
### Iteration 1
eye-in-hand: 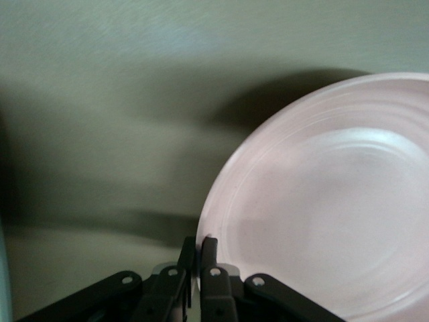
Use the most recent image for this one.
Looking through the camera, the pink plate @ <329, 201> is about 0.171 metres away.
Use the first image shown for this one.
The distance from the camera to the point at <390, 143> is 0.158 metres.

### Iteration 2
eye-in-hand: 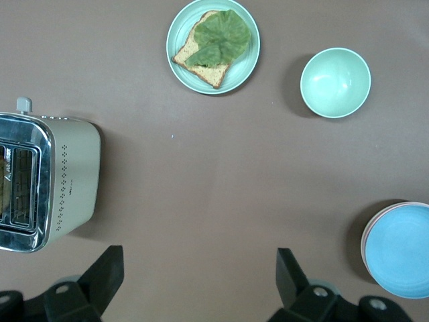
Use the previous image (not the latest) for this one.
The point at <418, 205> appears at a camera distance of 0.171 metres.
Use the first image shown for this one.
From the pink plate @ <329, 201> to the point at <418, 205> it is 0.060 metres.
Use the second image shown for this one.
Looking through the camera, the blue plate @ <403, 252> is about 0.570 metres away.
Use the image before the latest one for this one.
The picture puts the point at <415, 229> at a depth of 0.177 metres.
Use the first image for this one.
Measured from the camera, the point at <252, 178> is 0.159 metres away.
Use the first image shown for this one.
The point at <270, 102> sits 0.145 metres from the camera.
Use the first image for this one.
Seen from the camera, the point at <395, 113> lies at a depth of 0.146 metres.
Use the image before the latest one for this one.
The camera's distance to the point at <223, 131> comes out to 0.150 metres.
